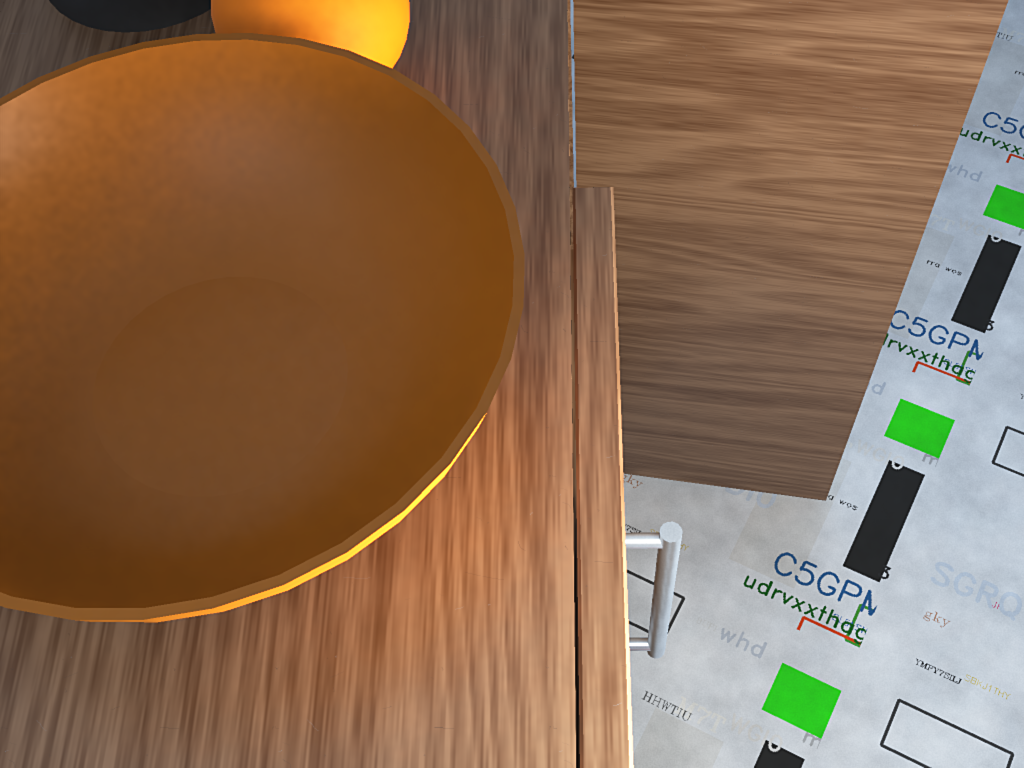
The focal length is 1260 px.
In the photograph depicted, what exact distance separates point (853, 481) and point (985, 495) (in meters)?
0.106

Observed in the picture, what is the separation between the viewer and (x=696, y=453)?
39.53 inches

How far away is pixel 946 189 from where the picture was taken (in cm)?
119.6

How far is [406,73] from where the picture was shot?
463mm

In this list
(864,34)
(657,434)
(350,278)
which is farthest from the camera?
(657,434)

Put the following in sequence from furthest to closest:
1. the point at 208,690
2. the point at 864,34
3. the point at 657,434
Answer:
1. the point at 657,434
2. the point at 864,34
3. the point at 208,690

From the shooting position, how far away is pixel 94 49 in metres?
0.478

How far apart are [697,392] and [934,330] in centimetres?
31.0

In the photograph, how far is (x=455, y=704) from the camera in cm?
34.1

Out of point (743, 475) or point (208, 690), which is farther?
point (743, 475)

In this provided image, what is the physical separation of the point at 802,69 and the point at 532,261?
0.948 ft

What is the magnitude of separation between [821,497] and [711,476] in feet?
0.299

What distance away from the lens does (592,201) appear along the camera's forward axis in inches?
16.82

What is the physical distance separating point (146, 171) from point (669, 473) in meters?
0.690

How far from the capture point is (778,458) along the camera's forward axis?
0.987 m

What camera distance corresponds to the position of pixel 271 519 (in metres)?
0.366

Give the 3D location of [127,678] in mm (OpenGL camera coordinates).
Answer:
(-107, -82, -350)

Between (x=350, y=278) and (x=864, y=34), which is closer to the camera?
(x=350, y=278)

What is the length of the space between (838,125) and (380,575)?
1.372 ft

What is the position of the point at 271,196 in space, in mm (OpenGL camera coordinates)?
(-80, 62, -418)

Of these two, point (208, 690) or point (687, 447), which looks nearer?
point (208, 690)

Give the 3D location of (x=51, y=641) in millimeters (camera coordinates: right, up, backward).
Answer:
(-130, -73, -356)

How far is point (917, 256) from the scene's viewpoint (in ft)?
3.799
